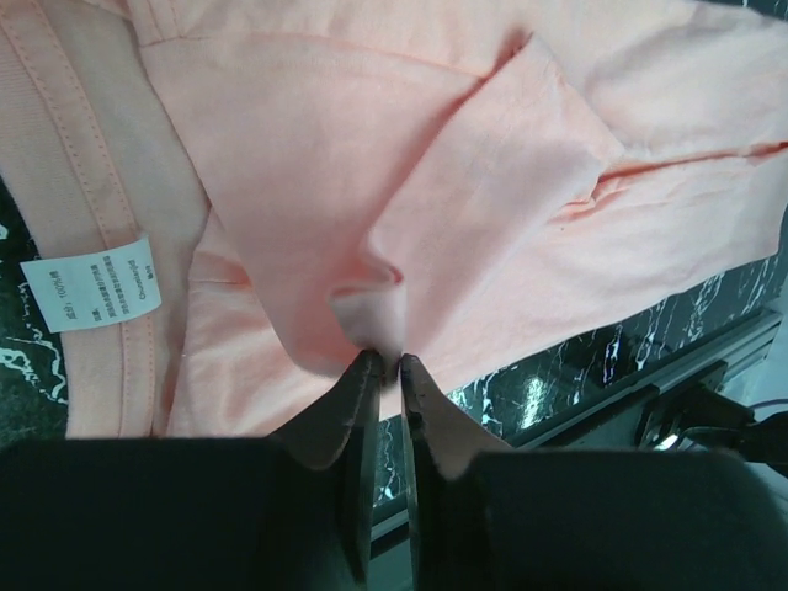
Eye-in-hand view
Q: Estimate depth: the white label.
A: It's 0.159 metres away.
Q: Where is the white label left-right relative to the gripper fingers, and how far?
A: For the white label: 0.095 metres to the left.
